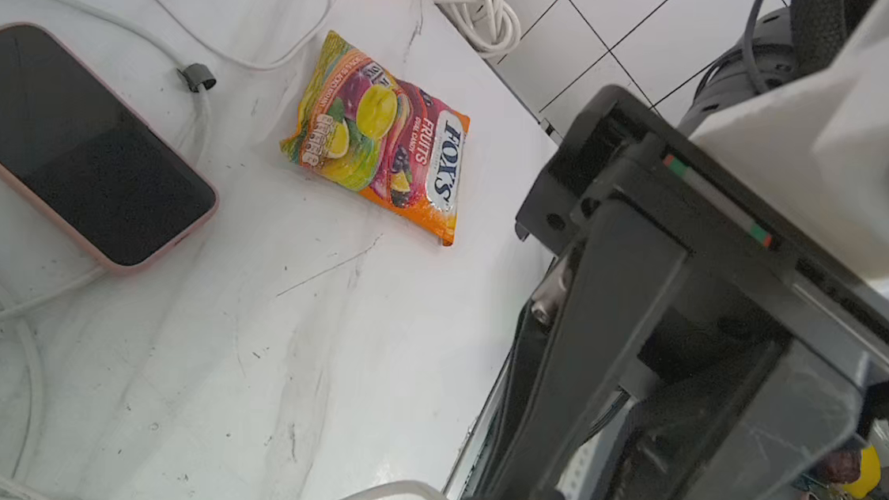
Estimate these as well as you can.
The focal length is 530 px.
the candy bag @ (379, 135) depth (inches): 17
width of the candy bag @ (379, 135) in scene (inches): 6
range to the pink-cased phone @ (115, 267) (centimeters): 29
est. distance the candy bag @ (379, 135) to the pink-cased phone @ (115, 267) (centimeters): 20
